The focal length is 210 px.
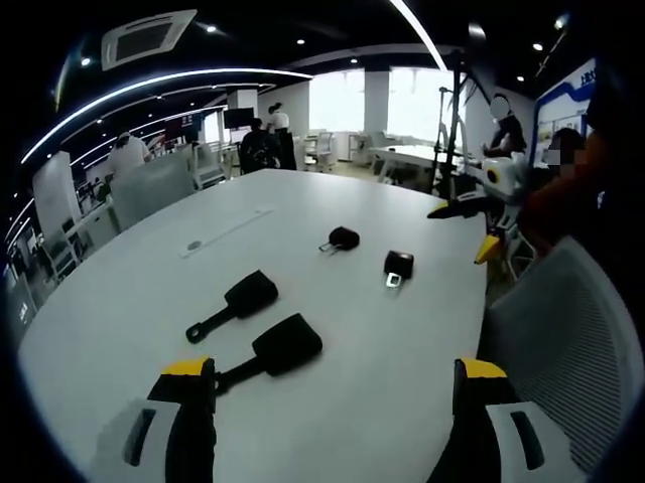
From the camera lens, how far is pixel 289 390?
0.194 m

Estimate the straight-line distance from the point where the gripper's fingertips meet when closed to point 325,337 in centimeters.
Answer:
14.4

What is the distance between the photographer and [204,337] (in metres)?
0.241

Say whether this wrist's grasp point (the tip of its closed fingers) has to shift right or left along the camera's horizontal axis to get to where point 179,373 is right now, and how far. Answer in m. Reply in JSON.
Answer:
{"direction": "left", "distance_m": 0.070}

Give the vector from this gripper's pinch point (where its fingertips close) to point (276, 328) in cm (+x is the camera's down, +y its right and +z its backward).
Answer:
(2.1, -6.7, -11.2)

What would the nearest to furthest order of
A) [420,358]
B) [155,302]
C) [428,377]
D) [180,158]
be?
1. [428,377]
2. [420,358]
3. [155,302]
4. [180,158]

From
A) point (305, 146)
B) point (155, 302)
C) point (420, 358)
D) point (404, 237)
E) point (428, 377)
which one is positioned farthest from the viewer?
point (305, 146)

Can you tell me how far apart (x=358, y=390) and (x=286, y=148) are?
3282mm

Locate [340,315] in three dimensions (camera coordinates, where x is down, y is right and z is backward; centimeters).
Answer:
(7.8, 1.0, -28.2)

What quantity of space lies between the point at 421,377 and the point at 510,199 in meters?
0.283

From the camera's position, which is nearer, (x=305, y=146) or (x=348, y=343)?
(x=348, y=343)

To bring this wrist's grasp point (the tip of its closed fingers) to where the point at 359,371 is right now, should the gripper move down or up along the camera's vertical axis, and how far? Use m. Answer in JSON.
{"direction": "down", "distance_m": 0.069}

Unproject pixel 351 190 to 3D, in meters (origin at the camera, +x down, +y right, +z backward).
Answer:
(-0.238, 0.066, -0.723)

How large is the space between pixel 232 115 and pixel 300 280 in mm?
3661

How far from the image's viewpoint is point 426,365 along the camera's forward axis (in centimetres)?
21.1

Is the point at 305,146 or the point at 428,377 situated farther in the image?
the point at 305,146

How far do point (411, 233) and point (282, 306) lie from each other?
33.0cm

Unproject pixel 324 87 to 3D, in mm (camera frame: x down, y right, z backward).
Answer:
(-4351, -216, -4134)

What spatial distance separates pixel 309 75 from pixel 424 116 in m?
3.130

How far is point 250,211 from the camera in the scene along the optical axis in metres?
0.583

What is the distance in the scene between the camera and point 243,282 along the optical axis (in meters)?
0.294

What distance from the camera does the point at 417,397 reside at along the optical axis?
18.0cm

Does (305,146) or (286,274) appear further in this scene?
(305,146)

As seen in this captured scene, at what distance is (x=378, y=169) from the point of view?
2462 millimetres

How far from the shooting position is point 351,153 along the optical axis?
176.40 inches

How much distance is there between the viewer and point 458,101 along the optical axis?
0.630 m

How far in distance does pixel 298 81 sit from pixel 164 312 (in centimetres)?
644.3
